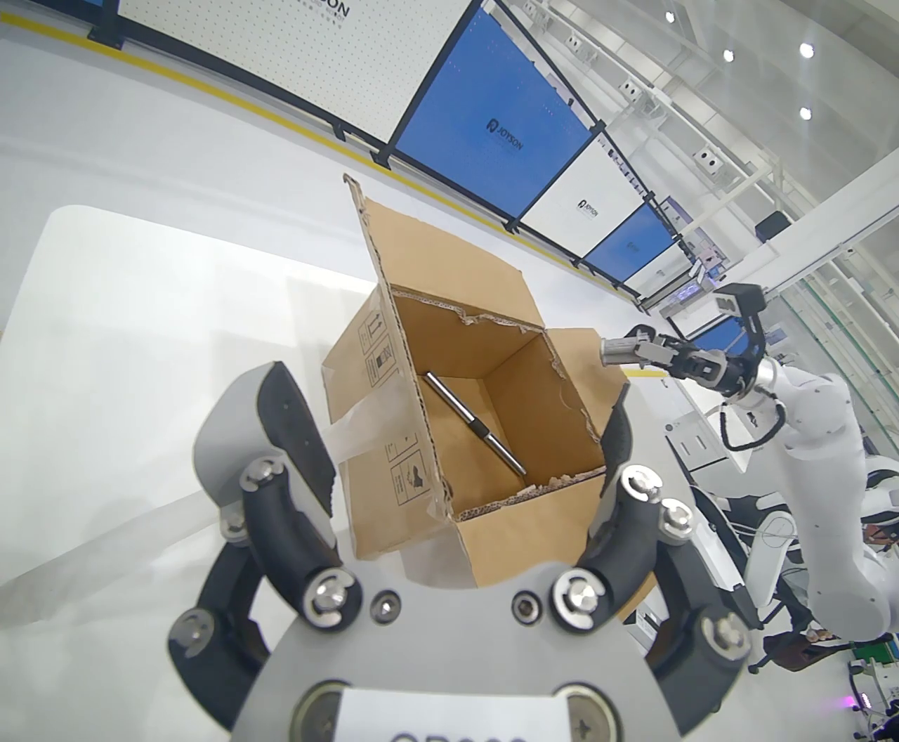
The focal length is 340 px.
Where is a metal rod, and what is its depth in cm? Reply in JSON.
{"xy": [479, 428], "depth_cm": 52.3}
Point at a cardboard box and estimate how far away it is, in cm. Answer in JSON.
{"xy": [451, 310], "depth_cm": 40.7}
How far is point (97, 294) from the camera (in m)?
0.311
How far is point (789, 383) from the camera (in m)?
0.413
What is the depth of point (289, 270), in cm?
48.3
